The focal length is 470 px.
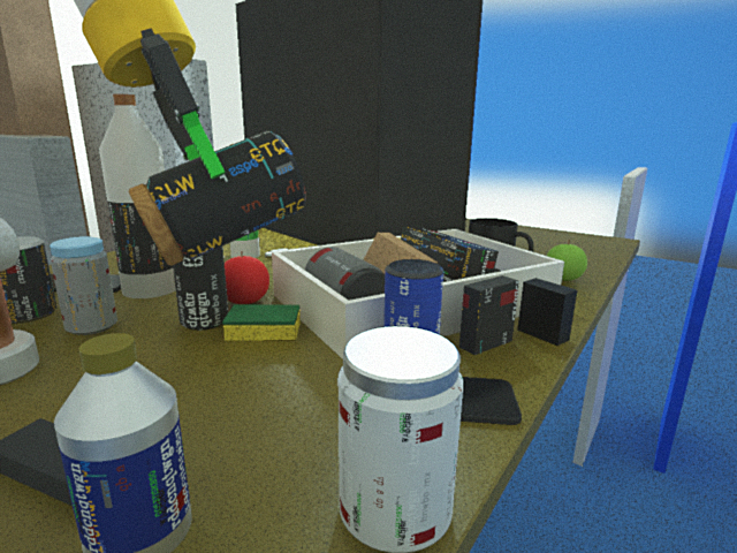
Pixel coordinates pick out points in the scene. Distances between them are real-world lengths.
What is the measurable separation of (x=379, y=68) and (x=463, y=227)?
0.443 metres

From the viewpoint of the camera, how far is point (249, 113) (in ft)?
3.969

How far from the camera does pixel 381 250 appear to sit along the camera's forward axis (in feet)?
2.267

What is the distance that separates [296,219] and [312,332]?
1.805ft

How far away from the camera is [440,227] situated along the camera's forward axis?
108.7cm

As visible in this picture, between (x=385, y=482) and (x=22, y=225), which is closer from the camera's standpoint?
(x=385, y=482)

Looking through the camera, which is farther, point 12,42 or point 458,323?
point 12,42

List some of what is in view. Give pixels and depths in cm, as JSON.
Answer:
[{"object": "box", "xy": [547, 310], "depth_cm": 62.3}, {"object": "jar", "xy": [202, 290], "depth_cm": 63.2}, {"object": "bottle", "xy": [123, 453], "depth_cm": 28.0}]

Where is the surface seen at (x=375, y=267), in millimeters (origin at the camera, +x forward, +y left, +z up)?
(667, -11, 12)

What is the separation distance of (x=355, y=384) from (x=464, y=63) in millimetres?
910

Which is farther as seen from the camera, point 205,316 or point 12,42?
point 12,42

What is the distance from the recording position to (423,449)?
29.1cm

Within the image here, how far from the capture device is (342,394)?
0.305 metres

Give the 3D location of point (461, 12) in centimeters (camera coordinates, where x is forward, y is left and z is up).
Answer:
(96.5, -18.9, 53.8)

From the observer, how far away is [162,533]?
310 mm

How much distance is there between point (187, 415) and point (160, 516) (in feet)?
0.550

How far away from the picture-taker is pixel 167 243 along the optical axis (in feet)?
1.285

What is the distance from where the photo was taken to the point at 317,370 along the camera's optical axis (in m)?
0.554
